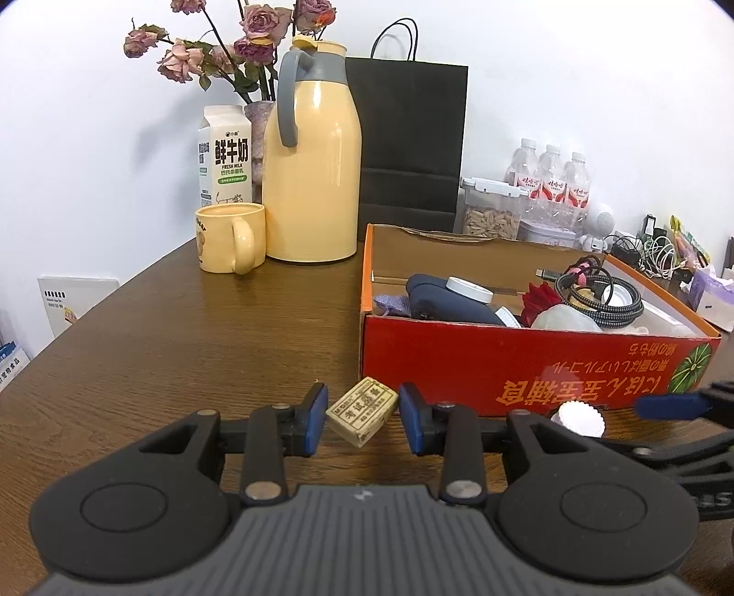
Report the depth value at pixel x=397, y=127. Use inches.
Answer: 20.2
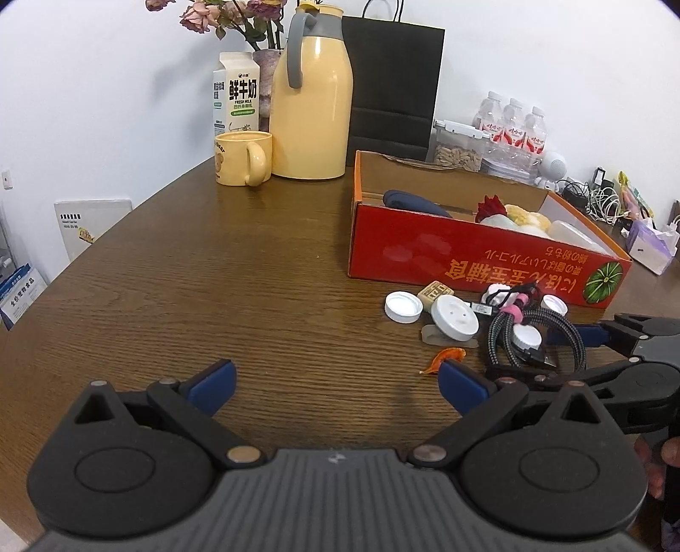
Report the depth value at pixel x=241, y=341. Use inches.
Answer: 8.4
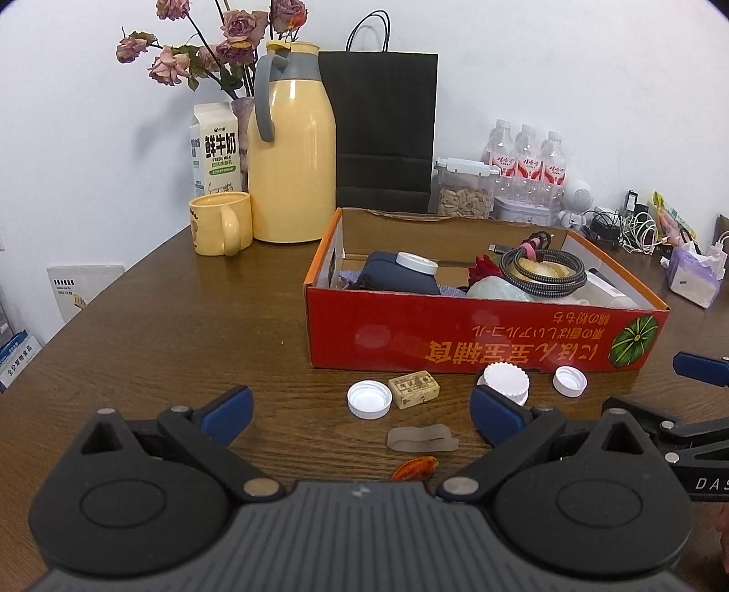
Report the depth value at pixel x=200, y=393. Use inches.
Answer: 9.0
